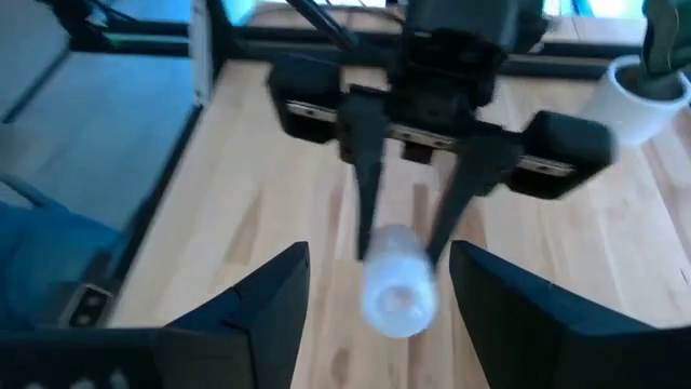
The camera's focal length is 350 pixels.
> Side offset from my fingertips to the white cap, in centimeters? No need to be exact.
right: 1 centimeter
> How deep is the white cap relative to the fingertips, in the gripper's pointing direction, in centimeters? No need to be exact.
3 centimeters
> How far above or below the gripper's pointing line is the white cap in the wrist camera image, in centimeters? No need to be exact.
down: 4 centimeters
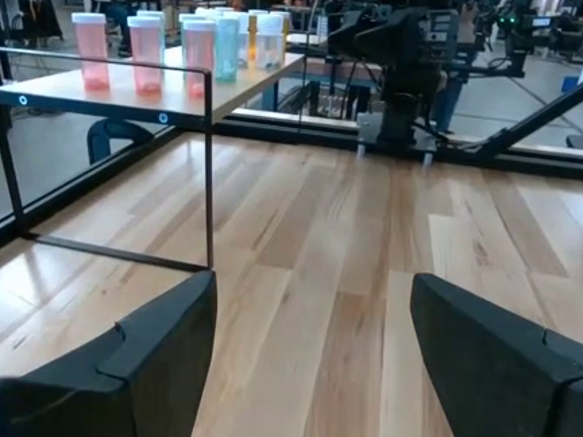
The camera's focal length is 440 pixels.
> Side offset from my fingertips to the white cap at (x=81, y=18), in centimeters? No need to be exact.
left: 18 centimeters
> How deep is the white cap at (x=81, y=18) relative to the fingertips, in the gripper's pointing direction, in centimeters? No need to be exact.
30 centimeters
> How far above or below the gripper's pointing line is the white cap at (x=81, y=18) in the wrist camera image, in centimeters? No need to be exact.
up: 9 centimeters
